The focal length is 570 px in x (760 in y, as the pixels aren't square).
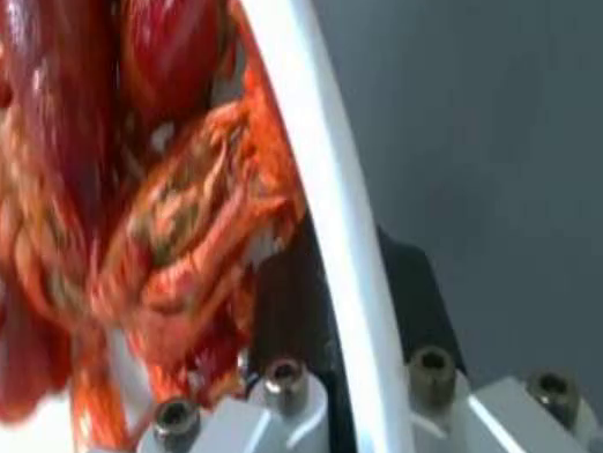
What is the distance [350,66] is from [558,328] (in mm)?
155

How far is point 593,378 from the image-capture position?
0.935 feet

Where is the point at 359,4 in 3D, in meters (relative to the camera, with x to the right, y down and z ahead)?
(0.033, -0.093, 0.313)

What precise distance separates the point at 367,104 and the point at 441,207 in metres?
0.06

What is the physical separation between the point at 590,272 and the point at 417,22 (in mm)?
122

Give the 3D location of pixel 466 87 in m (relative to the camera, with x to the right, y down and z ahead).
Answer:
(0.082, -0.052, 0.281)

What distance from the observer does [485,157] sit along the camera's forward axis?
0.942ft

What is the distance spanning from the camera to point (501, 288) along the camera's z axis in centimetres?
30.9

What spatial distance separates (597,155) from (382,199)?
5.22 inches

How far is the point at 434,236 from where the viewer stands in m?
0.33

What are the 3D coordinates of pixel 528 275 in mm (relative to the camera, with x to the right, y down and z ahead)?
(116, 19, 292)

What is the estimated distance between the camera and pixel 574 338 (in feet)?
0.93

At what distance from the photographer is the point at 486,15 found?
0.26 metres

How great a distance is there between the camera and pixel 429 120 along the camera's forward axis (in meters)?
0.31

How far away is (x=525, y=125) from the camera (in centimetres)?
26.4

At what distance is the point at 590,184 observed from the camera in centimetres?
25.1

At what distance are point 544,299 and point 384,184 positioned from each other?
0.10 meters
